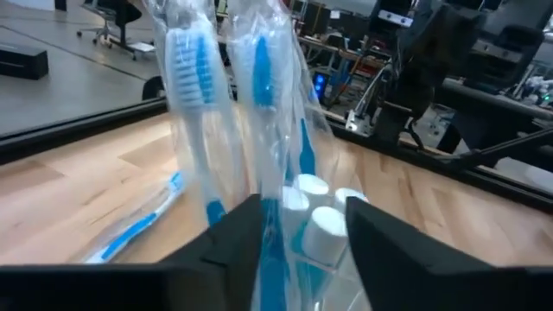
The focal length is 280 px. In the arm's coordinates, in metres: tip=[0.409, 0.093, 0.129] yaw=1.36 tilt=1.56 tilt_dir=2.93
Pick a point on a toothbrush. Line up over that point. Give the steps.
Toothbrush: at (188, 57)
Going straight down, the gripper lands at: (276, 282)
Offset right in the image ≈ -0.057 m
Offset up in the image ≈ 0.014 m
Image right, in the arm's axes = (cos(yaw), sin(yaw)) = (cos(1.36), sin(1.36)) = (0.209, 0.978)
Image up, in the arm's axes = (-sin(yaw), cos(yaw)) = (-0.978, 0.209)
Move = offset right · image right + offset up · image up = -0.057 · (0.209, 0.978) + 0.014 · (-0.978, 0.209) = (-0.026, -0.053) m
New position = tip + move = (0.409, 0.093) + (-0.026, -0.053) = (0.383, 0.040) m
Distance to move = √((-0.026)² + (-0.053)²) = 0.059 m
Lined up before the move (within 0.02 m)? 0.059 ≥ 0.02, so no
